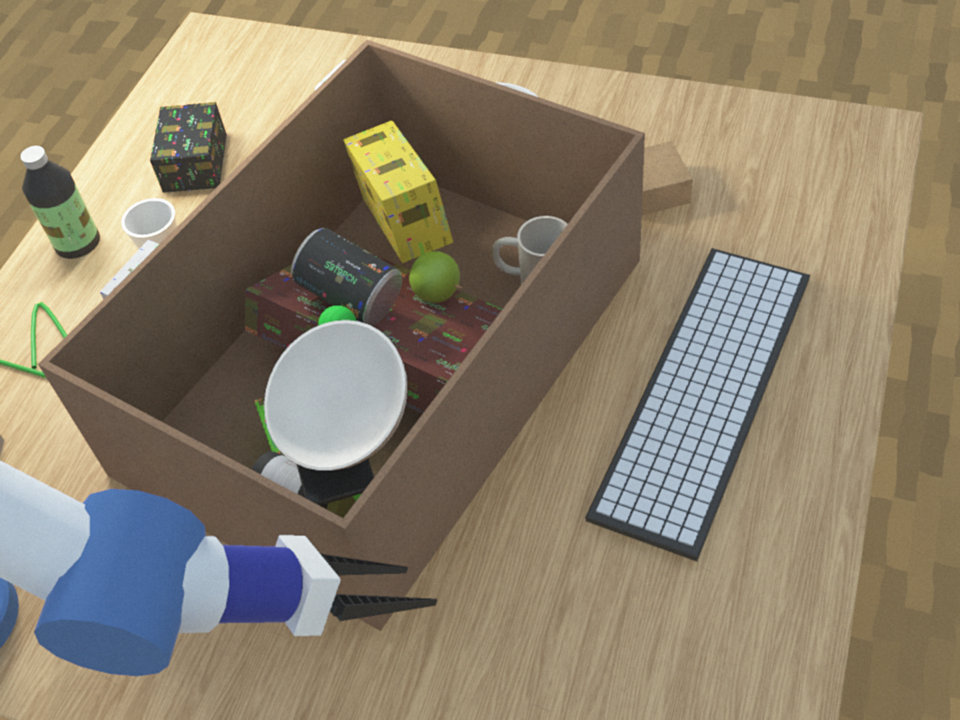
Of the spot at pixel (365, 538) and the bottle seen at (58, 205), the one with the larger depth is the bottle seen at (58, 205).
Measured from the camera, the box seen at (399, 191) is 1.35 metres away.
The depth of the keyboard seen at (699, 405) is 1.37 metres.
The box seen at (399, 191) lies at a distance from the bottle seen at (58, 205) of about 0.51 metres.
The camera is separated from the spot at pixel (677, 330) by 1.45 metres.
